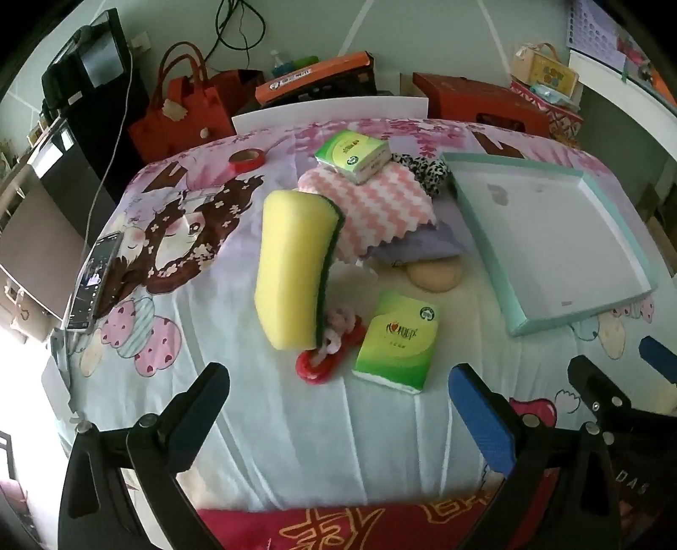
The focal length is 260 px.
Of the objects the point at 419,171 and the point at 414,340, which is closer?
the point at 414,340

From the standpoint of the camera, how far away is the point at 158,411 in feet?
0.559

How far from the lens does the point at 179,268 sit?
0.248 metres

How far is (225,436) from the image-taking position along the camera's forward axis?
0.518ft

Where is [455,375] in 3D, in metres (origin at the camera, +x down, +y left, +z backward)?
(0.035, -0.049, -0.096)

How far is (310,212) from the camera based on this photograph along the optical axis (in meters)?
0.127

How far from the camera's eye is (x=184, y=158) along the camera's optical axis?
0.410 m

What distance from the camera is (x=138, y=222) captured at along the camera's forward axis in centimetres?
29.7

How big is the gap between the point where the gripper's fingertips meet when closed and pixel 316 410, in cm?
5.9

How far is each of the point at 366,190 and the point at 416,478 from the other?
22.9cm

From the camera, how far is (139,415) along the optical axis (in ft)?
0.548

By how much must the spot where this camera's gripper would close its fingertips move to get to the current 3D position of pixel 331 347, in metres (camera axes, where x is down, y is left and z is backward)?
(0.001, 0.004, -0.032)

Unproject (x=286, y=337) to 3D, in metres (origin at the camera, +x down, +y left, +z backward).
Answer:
(0.027, 0.030, -0.148)

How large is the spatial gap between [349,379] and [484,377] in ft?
0.329

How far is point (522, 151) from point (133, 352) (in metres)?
0.631

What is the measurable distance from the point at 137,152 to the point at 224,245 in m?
0.527

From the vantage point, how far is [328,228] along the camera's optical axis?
13.2 cm

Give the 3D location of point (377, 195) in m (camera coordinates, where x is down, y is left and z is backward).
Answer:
(-0.082, -0.034, -0.210)

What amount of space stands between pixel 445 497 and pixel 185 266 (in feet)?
1.032

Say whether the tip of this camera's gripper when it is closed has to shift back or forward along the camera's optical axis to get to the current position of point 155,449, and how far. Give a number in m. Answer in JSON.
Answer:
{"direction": "back", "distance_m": 0.081}

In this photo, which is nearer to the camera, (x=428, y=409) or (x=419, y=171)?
(x=428, y=409)

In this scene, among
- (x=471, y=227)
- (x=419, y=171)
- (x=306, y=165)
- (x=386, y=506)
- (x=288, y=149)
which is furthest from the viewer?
(x=288, y=149)

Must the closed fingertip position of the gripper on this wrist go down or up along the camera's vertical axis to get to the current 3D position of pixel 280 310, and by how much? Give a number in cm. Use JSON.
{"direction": "up", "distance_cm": 2.4}

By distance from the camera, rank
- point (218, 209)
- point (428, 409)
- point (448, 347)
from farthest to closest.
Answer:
point (218, 209) → point (448, 347) → point (428, 409)

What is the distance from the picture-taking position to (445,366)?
171 mm

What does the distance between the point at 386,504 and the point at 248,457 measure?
3.93 inches

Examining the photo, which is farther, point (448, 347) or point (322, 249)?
point (448, 347)
